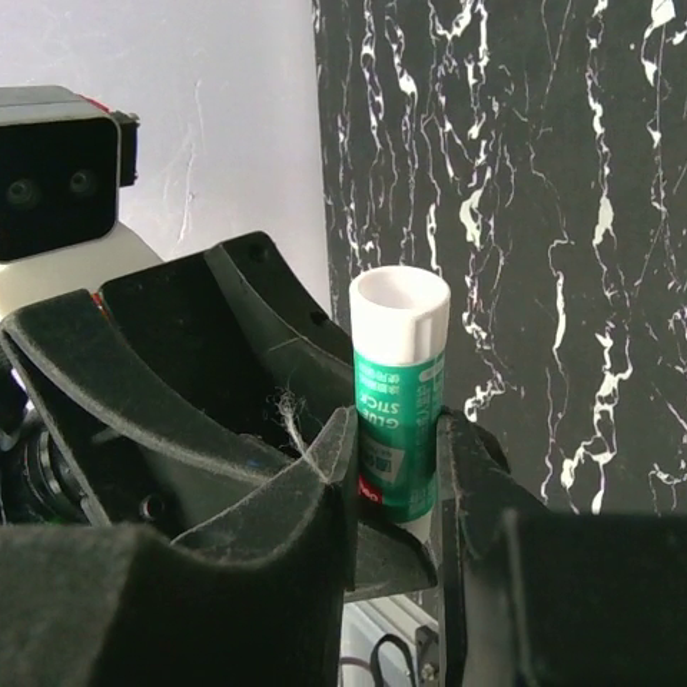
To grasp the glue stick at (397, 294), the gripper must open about 18 mm.
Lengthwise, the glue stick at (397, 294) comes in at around 58 mm.
